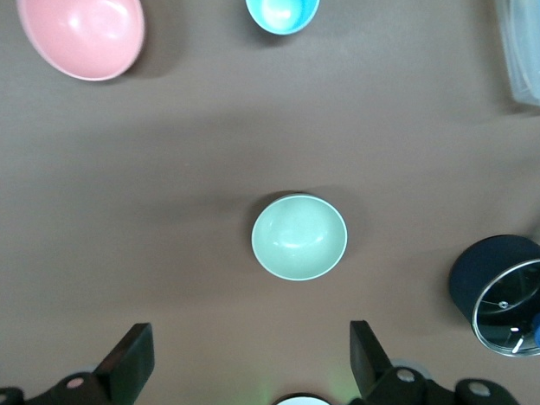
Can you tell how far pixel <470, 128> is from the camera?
The camera is 46.6 cm from pixel <470, 128>.
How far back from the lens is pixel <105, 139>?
I'd estimate 48.3 cm.
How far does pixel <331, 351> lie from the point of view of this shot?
The depth is 61.2 cm.
